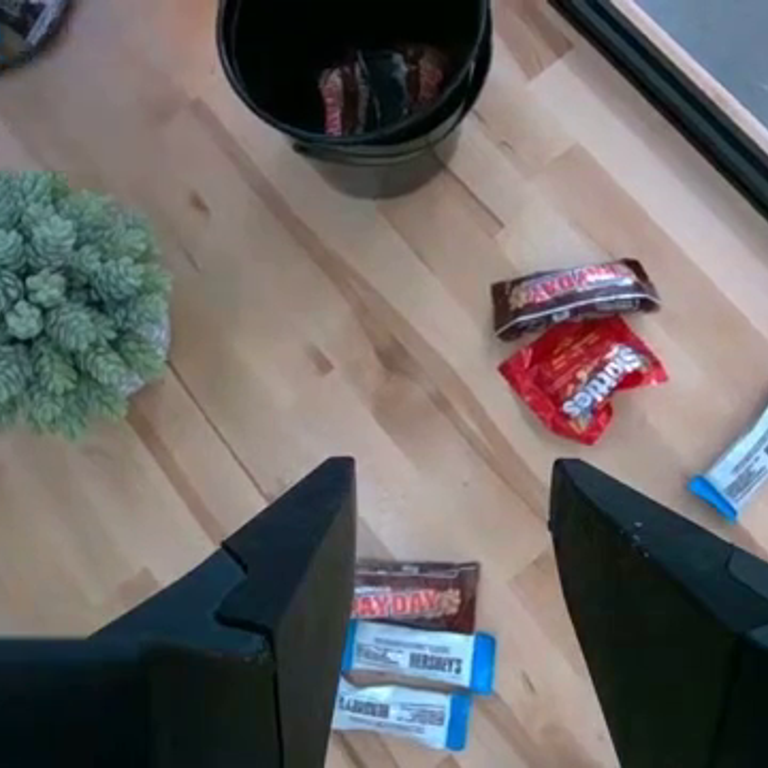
Query: Which horizontal direction does the brown wrapper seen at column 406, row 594 take toward the red sweet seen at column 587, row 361 in this image, right or left?
Result: right
Query: Locate the dark brown candy bar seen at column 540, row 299 first; is the brown wrapper on its left or right side in the image?
Result: left
Query: Starting at the brown wrapper in the picture, would you move down or up to reach the red sweet?
Result: up
Query: Which vertical direction in the frame gets the brown wrapper over to the dark brown candy bar?
Result: up
Query: Would a 0.5 meters forward shift leave the gripper's fingertips short of the brown wrapper?
Result: Nope.
